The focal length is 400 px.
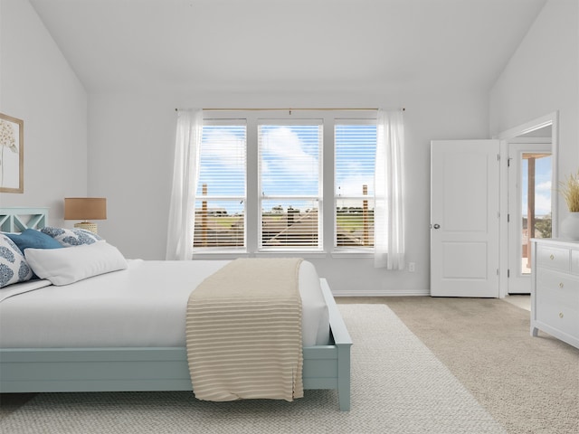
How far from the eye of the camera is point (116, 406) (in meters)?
2.20

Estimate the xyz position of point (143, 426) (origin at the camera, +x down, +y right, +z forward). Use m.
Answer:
(1.04, -0.72, 2.00)

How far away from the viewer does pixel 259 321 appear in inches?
80.0

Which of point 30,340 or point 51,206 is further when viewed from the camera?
point 51,206

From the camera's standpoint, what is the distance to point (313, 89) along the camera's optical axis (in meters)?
5.05

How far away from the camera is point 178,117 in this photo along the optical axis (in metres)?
5.00

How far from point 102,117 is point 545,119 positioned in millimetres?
4998

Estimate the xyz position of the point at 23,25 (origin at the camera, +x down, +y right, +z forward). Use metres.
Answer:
(-1.87, -2.60, 3.97)

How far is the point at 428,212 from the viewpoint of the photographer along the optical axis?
515 cm

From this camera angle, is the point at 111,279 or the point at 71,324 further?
the point at 111,279

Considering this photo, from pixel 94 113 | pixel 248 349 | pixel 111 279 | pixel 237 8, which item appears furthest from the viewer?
pixel 94 113

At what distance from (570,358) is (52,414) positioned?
11.0 feet

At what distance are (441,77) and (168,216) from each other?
3769mm

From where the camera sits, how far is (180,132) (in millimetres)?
4977

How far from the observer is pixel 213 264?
11.4 feet

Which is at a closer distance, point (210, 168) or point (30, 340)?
point (30, 340)

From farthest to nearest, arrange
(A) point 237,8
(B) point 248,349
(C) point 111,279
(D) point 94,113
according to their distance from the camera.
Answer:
(D) point 94,113 → (A) point 237,8 → (C) point 111,279 → (B) point 248,349

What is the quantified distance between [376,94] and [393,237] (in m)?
1.81

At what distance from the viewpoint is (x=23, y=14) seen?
3955 millimetres

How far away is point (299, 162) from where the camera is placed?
515 centimetres

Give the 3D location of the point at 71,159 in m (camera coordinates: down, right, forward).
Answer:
(-0.67, -2.55, 4.73)

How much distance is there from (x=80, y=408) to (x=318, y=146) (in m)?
3.84

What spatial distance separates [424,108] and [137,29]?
3.50 m
